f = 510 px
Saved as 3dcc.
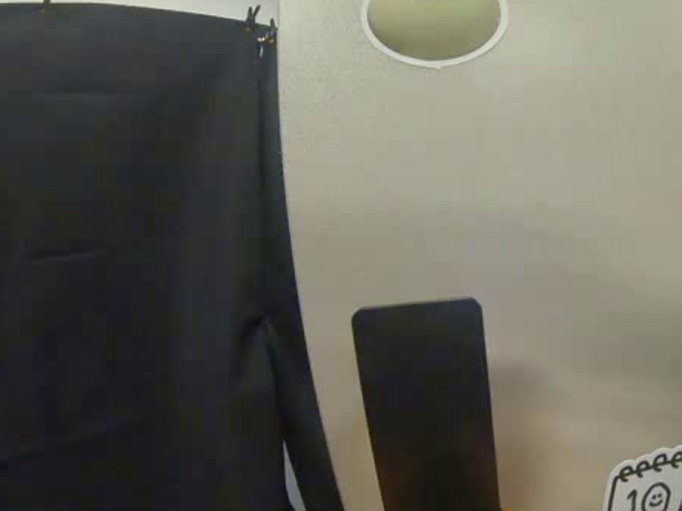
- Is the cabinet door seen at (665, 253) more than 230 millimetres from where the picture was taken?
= no
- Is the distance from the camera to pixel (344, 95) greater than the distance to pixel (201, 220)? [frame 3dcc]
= no
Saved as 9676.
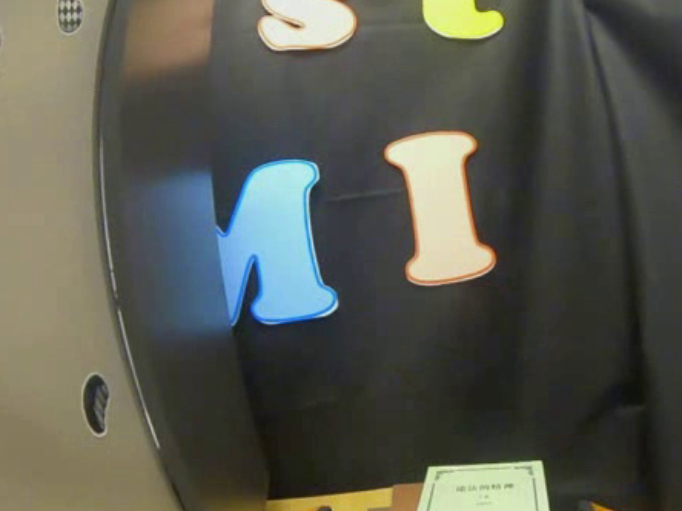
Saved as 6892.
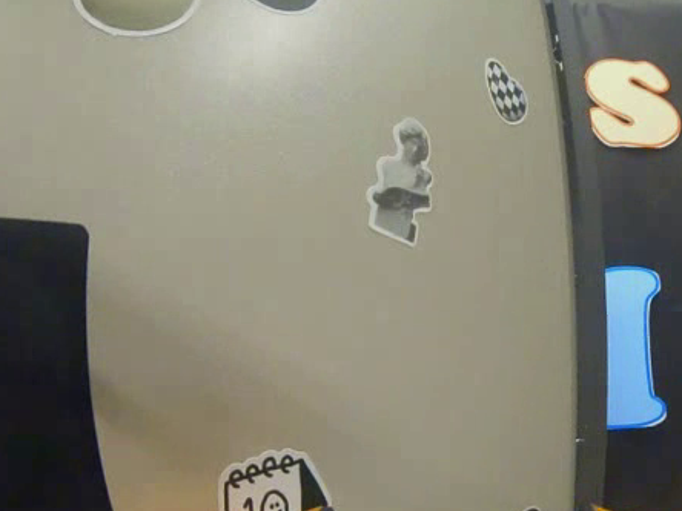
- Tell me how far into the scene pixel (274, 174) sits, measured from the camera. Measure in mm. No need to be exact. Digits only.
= 178
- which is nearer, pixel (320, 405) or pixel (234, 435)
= pixel (234, 435)
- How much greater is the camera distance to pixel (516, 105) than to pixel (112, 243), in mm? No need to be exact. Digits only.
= 155
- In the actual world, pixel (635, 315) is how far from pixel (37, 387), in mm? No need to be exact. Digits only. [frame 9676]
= 858
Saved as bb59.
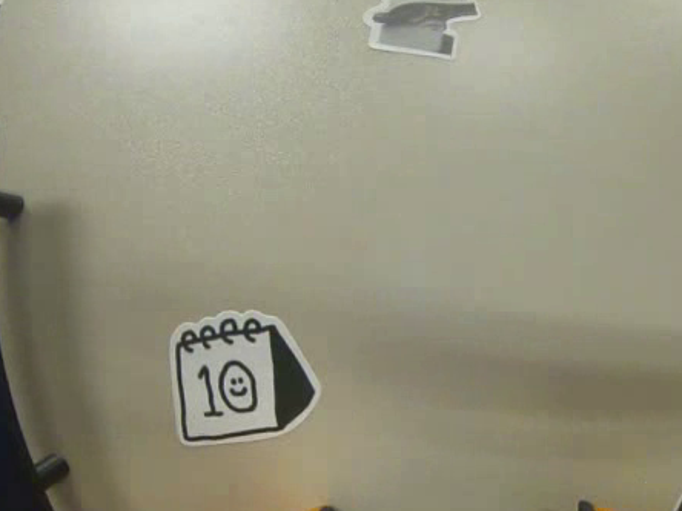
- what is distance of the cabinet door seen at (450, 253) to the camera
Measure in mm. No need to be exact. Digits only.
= 152
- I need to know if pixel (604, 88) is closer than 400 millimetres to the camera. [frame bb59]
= yes
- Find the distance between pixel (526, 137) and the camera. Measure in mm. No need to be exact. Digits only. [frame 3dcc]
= 142
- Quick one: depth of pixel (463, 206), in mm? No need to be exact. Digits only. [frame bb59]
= 154
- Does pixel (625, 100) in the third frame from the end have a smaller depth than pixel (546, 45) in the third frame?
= no
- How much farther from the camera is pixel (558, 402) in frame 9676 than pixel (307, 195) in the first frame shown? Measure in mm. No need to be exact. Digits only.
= 658
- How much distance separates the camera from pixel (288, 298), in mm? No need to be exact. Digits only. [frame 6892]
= 174
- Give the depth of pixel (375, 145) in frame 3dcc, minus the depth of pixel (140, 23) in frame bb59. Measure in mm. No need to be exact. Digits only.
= -24
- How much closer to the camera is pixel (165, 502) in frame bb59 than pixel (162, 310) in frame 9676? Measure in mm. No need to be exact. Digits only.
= 268
